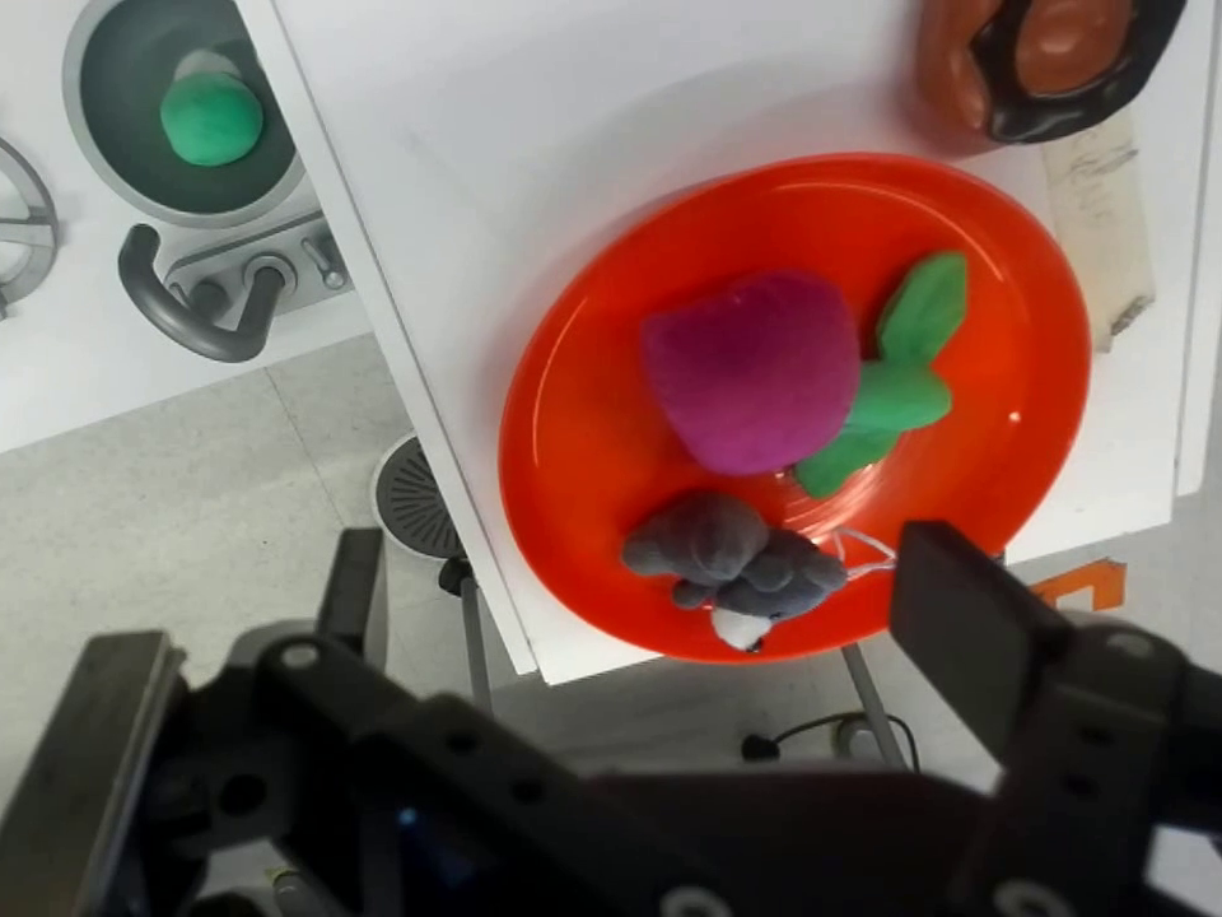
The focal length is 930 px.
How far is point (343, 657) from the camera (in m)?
0.115
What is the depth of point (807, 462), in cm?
30.8
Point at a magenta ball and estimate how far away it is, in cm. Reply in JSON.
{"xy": [758, 369], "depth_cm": 25.4}
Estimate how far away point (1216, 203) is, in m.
0.282
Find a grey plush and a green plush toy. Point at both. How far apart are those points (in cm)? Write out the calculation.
Grey plush: pixel (704, 547), depth ≈ 29.7 cm
Green plush toy: pixel (213, 117), depth ≈ 56.7 cm
Gap across the image ≈ 33.0 cm
Depth gap = 56.7 - 29.7 = 27.0 cm
Total distance = sqrt(gap across the image^2 + depth gap^2) = sqrt(33.0^2 + 27.0^2) = 42.6 cm
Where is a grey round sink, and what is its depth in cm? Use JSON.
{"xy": [127, 121], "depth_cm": 61.8}
